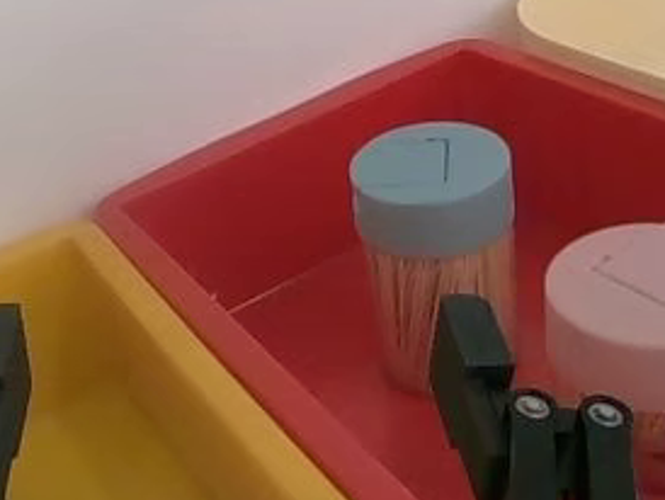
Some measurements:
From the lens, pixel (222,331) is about 28.2 cm away.
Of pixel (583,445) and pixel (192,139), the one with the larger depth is pixel (192,139).
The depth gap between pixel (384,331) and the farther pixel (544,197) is 5.9 cm.
